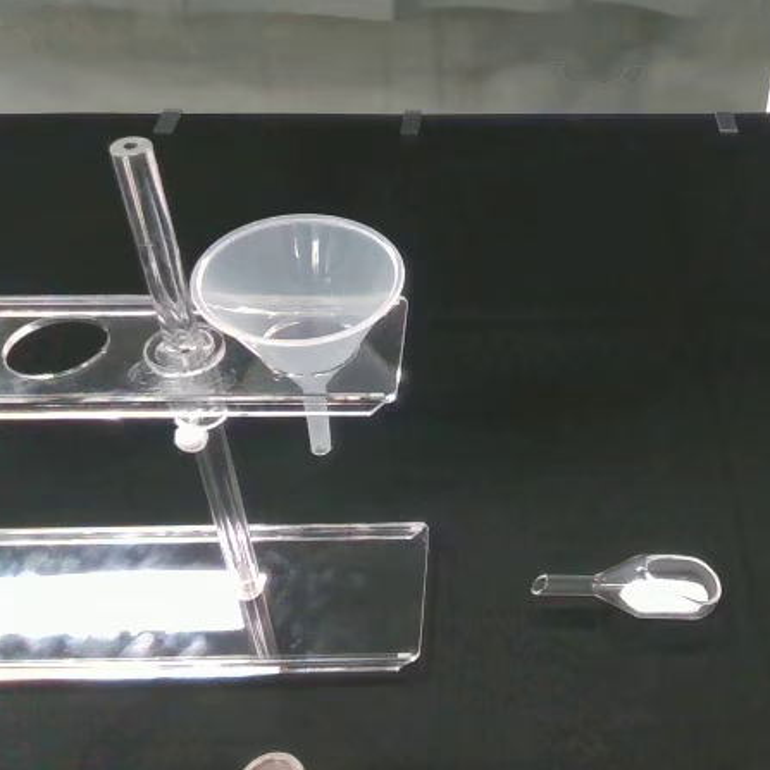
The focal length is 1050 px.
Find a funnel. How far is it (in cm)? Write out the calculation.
Pixel: (298, 286)
Edges: (259, 357), (393, 249)
Size in the image = √((393 − 259)² + (357 − 249)²) = 172 px
Physical size ≈ 7.6 cm
Distance from the camera = focal length × physical size ÷ size in the image = 1050 × 7.6 ÷ 172 = 46.4 cm
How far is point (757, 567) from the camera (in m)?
0.618
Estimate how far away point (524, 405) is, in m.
0.718
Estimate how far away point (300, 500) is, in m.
0.650
